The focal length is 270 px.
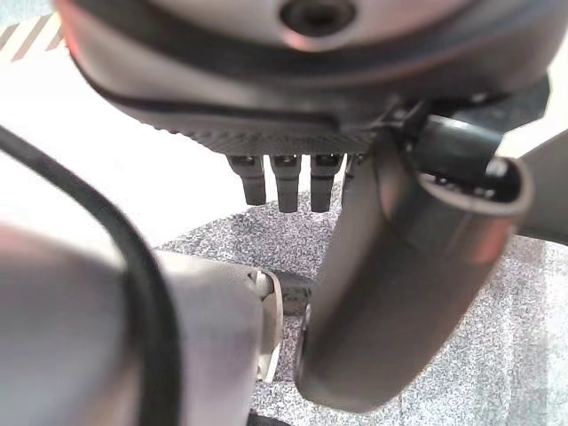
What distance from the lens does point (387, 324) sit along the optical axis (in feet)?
0.241

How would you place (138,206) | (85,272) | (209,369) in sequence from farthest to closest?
1. (138,206)
2. (209,369)
3. (85,272)

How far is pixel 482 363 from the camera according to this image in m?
0.502

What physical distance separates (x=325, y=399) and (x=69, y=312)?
0.091 metres

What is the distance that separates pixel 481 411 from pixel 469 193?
2.084 ft

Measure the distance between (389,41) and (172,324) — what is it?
0.104m

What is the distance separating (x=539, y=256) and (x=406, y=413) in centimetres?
40.9

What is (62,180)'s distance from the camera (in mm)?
103

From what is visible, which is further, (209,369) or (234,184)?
(234,184)

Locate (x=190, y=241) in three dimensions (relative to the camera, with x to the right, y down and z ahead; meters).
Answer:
(-0.190, 0.033, 0.478)

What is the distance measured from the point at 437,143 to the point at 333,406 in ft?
0.342

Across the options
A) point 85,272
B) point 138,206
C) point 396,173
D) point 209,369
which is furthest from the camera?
point 138,206

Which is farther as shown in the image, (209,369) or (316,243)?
(316,243)

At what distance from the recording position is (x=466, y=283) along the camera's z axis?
6.1 centimetres

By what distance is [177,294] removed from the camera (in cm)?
10.4

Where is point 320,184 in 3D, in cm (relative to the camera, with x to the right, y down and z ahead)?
(1.4, -2.3, 15.8)

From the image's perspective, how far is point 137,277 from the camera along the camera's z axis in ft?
0.300

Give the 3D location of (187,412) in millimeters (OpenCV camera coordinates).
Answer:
(-38, 65, 93)

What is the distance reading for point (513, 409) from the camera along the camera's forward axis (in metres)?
0.495

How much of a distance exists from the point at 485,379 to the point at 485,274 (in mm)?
602

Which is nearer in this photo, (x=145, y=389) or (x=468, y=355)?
(x=145, y=389)

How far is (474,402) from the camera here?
489mm

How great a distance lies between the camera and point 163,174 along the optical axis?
1.583ft
